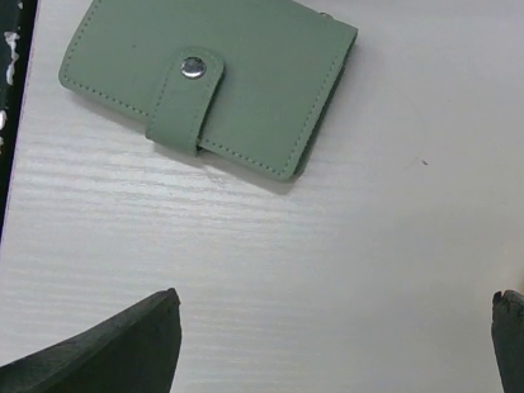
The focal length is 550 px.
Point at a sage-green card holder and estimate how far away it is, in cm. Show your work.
Pixel: (198, 53)
Edge pixels: (86, 13), (323, 112)
Apparent span = sqrt((323 - 86)^2 + (112 - 13)^2) = 257 px
True span ≈ 10.5 cm
Depth = focal length * true span / apparent span = 550 * 10.5 / 257 = 22.5 cm
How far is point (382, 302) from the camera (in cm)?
22.8
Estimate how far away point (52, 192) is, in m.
0.220
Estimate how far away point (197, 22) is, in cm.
23.0
